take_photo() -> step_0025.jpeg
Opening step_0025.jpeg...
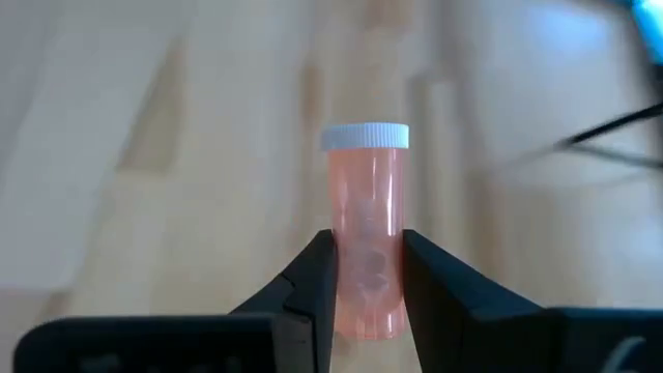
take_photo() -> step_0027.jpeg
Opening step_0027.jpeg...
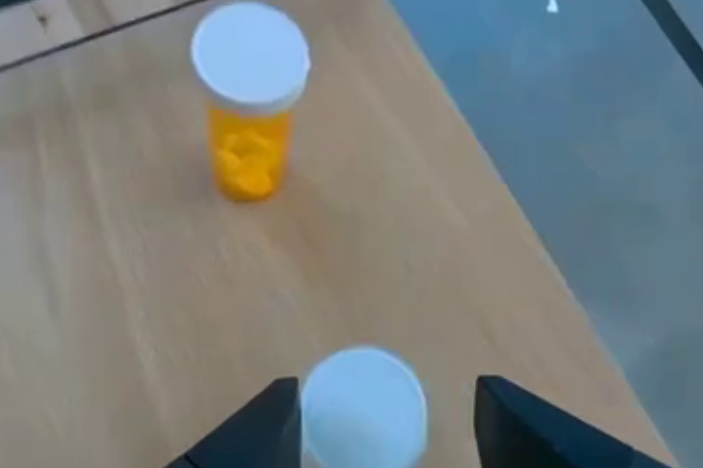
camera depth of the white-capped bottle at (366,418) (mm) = 118
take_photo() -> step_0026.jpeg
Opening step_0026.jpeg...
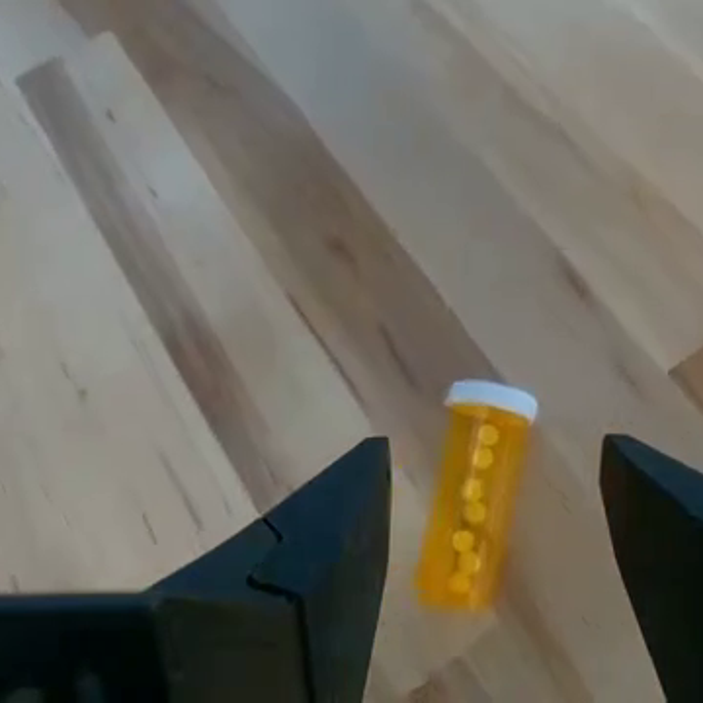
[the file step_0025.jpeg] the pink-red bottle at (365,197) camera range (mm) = 95
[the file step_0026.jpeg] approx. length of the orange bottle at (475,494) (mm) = 68
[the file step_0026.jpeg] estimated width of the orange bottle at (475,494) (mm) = 24
